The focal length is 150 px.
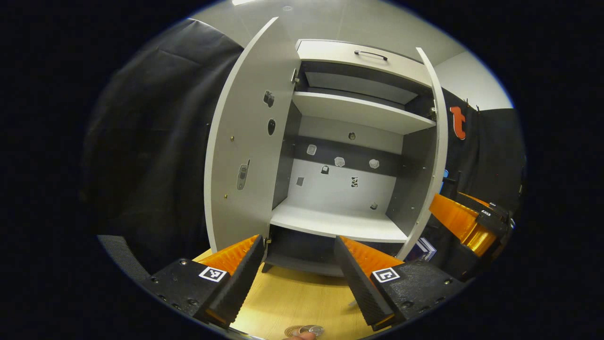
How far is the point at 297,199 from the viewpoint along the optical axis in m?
0.672

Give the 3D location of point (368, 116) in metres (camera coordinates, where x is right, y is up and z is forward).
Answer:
(0.245, 0.229, 0.482)

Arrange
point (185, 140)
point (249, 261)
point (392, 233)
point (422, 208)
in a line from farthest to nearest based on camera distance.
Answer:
1. point (185, 140)
2. point (392, 233)
3. point (422, 208)
4. point (249, 261)

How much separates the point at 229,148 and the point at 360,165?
0.557 m

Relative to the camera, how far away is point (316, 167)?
2.174 feet

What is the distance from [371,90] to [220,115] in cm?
64.3

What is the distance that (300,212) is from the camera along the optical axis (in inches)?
20.48

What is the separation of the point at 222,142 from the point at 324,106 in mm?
415

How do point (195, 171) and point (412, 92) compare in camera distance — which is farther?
point (195, 171)

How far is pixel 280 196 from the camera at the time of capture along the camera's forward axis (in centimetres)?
56.3

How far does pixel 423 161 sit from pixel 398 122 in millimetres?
179

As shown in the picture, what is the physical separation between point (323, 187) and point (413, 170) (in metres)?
0.388

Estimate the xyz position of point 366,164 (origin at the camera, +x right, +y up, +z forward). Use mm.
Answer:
(281, 39, 615)

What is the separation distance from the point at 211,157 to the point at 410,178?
0.594 meters

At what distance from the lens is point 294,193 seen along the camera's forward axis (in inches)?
27.40

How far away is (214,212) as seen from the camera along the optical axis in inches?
7.04

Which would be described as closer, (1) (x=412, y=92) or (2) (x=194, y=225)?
(1) (x=412, y=92)

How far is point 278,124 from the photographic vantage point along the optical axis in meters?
0.351

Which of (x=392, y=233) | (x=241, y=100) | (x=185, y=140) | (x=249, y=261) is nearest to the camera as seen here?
(x=249, y=261)

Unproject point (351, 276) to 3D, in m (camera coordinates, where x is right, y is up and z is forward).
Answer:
(0.036, -0.087, 0.080)

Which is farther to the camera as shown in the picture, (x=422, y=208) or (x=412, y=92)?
(x=412, y=92)

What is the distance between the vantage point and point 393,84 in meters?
0.402

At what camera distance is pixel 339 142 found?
631 mm
